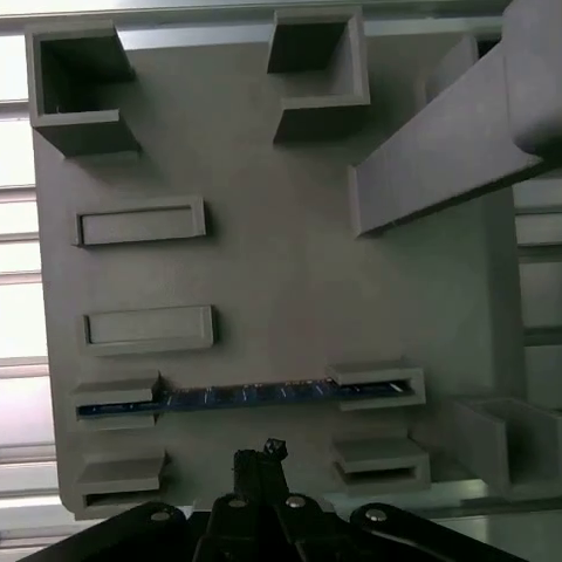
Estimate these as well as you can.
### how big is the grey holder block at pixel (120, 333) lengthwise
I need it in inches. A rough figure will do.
2 in.

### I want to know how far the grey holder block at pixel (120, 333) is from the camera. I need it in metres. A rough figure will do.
0.20 m.

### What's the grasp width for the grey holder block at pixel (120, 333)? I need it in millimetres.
18 mm.

